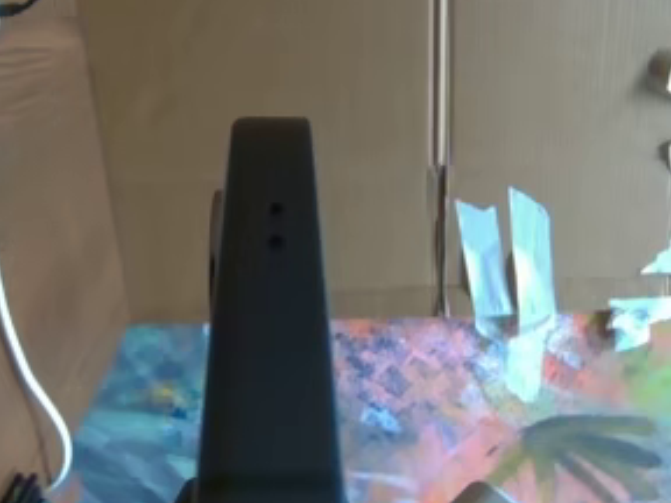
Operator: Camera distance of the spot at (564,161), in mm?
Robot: Its depth is about 985 mm.
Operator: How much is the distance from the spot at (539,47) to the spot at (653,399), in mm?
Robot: Around 547 mm, point to point.
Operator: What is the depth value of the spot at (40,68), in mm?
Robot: Maybe 778 mm.
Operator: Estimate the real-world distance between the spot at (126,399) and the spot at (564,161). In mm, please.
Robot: Looks like 707 mm.
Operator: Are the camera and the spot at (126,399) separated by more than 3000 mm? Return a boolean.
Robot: False
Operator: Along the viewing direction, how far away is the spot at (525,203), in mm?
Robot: That's 1006 mm.
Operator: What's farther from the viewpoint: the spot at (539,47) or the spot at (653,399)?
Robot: The spot at (653,399) is the farther one.
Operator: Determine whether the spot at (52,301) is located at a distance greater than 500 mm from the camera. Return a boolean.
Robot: True
